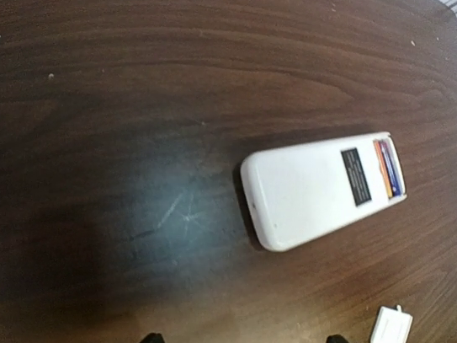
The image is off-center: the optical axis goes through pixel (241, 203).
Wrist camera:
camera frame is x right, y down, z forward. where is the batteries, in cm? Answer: [11.0, -2.8, 19.3]
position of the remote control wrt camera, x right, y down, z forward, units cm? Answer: [4.2, -0.6, 15.8]
